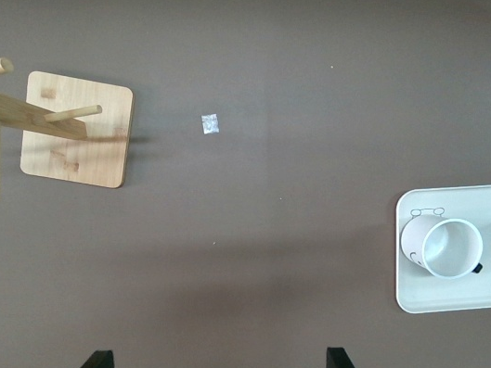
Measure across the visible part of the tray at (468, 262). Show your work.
Real span ≈ 21.9 cm
Endpoints: (464, 186), (471, 307)
Span in pixels = √((471 - 464)² + (307 - 186)²) = 121 px
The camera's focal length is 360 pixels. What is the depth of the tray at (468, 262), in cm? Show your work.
Distance = focal length × real span / span in pixels = 360 × 21.9 / 121 = 65.2 cm
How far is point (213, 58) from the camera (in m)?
0.567
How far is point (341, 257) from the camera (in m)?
0.619
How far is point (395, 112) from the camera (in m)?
0.591
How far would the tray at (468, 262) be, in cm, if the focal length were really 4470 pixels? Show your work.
Distance = focal length × real span / span in pixels = 4470 × 21.9 / 121 = 809.0 cm
